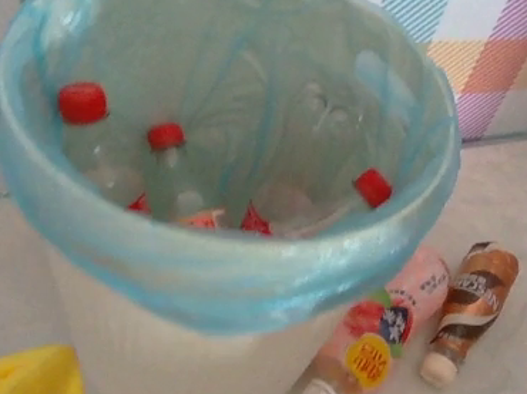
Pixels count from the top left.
how wide is the small red cap at x=80, y=98, more than 15 mm? Write 1 for yes and 0 for no.

1

When you look at this picture and think about how far things are from the camera, which would you say is nearer, the small red cap at x=80, y=98 or the pink bottle at x=353, y=364?

small red cap

